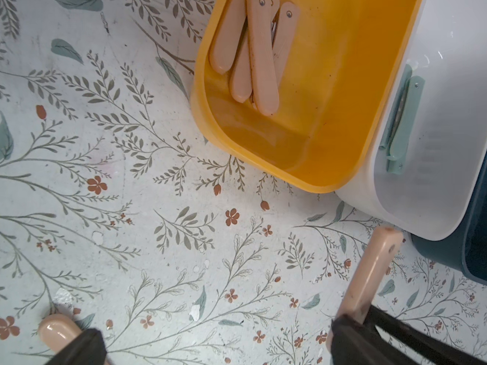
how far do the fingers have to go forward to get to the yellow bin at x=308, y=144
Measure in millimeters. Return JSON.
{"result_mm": 204}
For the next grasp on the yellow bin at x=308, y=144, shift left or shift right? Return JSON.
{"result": "right"}
